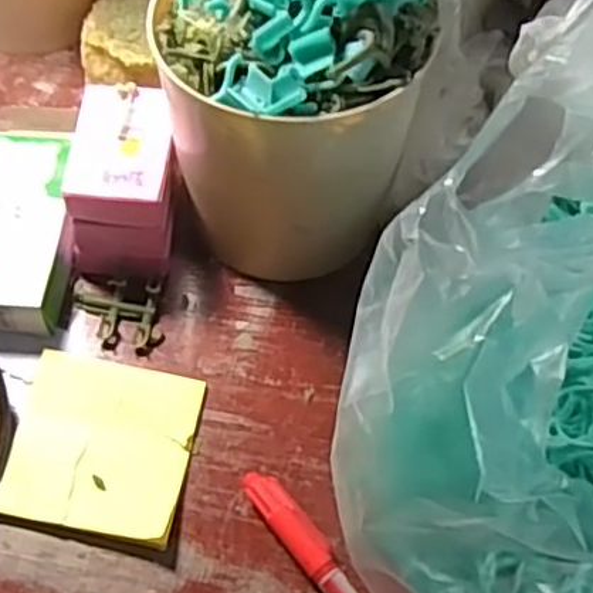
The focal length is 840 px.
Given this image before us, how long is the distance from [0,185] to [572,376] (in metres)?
0.275

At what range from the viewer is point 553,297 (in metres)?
0.243

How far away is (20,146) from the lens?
0.413 metres

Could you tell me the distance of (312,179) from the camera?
0.336 m

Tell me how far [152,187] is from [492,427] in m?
0.198

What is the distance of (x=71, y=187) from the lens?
1.191 feet

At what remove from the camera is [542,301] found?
0.237 meters

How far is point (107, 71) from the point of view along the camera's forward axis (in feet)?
1.472

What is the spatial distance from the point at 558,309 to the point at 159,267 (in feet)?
0.668

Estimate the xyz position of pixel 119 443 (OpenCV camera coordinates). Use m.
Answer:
(-0.076, 0.063, 0.355)

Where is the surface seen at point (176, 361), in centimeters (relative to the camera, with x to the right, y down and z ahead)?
(-5.5, 2.9, 37.9)

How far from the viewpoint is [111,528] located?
0.334 metres

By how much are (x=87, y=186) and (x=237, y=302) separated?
0.090m

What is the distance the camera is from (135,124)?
1.261 feet

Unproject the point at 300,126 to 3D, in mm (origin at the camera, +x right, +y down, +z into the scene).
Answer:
(1, -63, 312)

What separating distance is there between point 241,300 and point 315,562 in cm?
13.1

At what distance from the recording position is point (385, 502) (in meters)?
0.241
